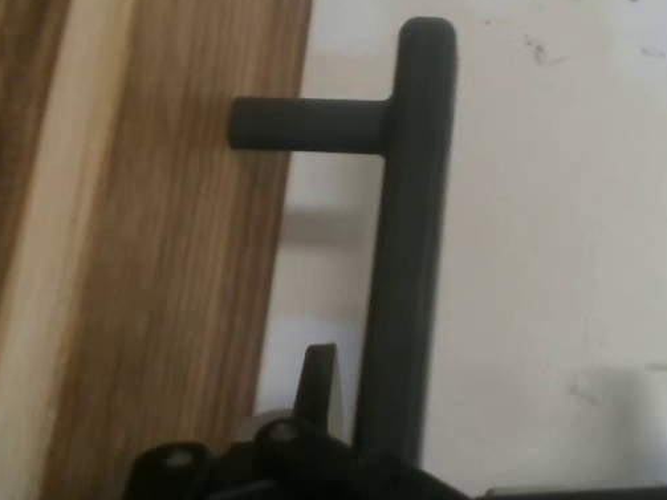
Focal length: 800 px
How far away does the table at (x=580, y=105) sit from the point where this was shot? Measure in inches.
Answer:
9.9 inches
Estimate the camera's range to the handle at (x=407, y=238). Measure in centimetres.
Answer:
17.8 centimetres
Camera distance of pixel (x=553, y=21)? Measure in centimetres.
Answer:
25.9 centimetres
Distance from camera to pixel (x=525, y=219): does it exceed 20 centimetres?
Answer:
Yes
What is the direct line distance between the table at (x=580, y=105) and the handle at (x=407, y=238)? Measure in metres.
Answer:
0.105 metres
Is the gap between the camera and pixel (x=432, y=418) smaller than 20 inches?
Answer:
Yes
